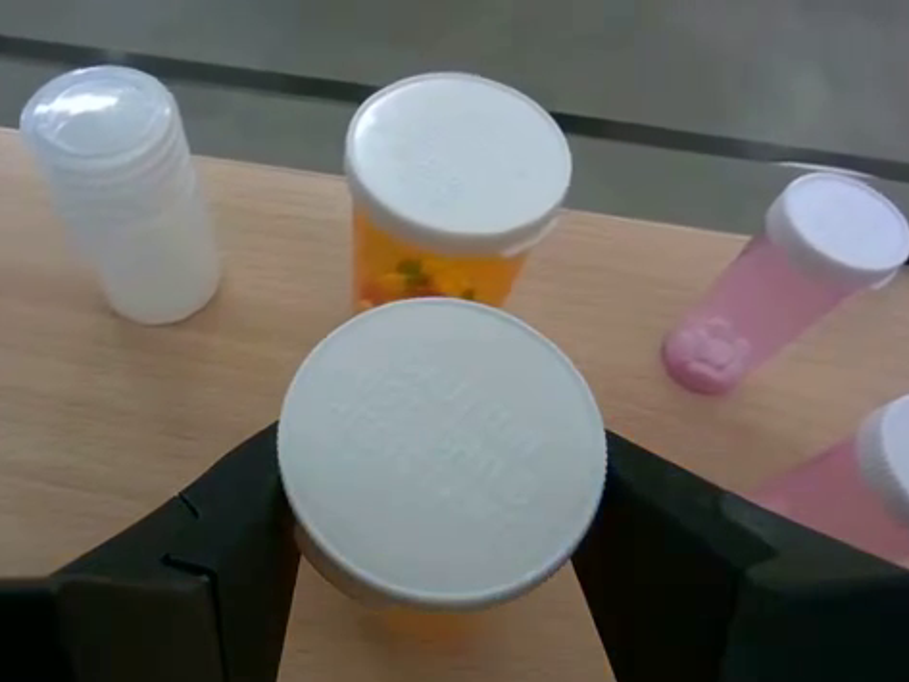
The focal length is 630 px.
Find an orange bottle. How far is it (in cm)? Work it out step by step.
Location: (456, 193)
Edge pixels: (351, 193), (568, 187)
Size in the image = sqrt((568 - 351)^2 + (193 - 187)^2) = 217 px
True size ≈ 4.1 cm
Depth = focal length * true size / size in the image = 630 * 4.1 / 217 = 11.9 cm
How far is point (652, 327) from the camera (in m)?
0.184
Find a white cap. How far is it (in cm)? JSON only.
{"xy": [444, 462], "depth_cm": 8.5}
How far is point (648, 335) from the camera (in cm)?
18.3
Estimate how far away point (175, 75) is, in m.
1.513
